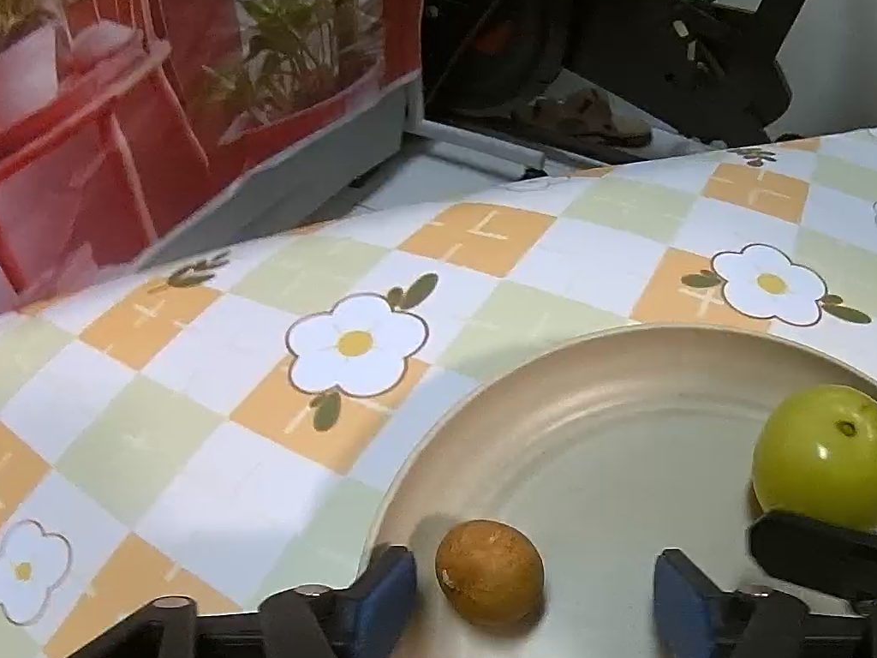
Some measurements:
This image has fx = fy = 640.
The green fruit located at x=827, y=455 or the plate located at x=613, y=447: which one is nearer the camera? The green fruit
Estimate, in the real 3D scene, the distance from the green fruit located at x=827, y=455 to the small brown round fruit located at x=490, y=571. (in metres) 0.096 m
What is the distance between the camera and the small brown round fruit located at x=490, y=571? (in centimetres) 15.8 cm
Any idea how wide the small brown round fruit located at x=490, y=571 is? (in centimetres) 2.8 cm
